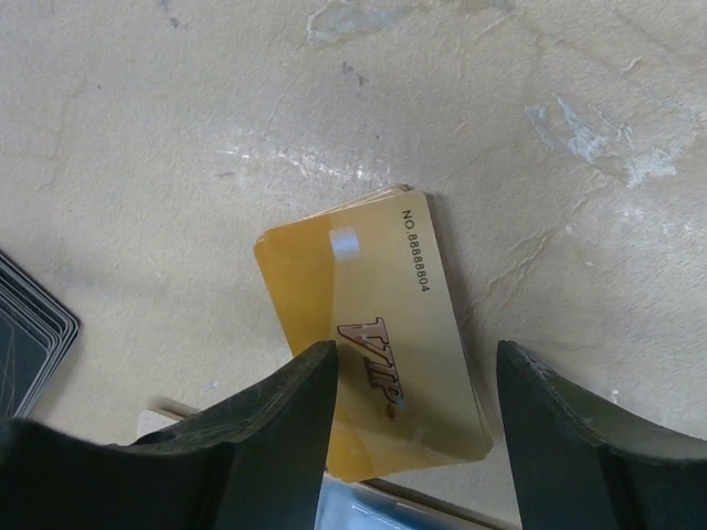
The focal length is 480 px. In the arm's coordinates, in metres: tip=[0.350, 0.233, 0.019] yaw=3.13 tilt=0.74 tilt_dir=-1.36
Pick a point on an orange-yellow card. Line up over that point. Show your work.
Orange-yellow card: at (348, 262)
Where the gripper would land: (418, 356)
Gap right in the image ≈ -0.021 m
Gap up in the image ≈ 0.029 m
Image right, in the arm's axes = (cos(yaw), sin(yaw)) = (cos(3.13), sin(3.13)) = (-1.000, 0.012)
Image up, in the arm's axes = (-sin(yaw), cos(yaw)) = (-0.012, -1.000)
Move = gap right · image right + gap up · image up = -0.021 · (-1.000, 0.012) + 0.029 · (-0.012, -1.000) = (0.021, -0.029) m
New position = tip + move = (0.350, 0.233) + (0.021, -0.029) = (0.371, 0.204) m
Distance to move = √(0.021² + (-0.029)²) = 0.036 m
Lined up to begin with (within 0.02 m)? 0.036 ≥ 0.02, so no
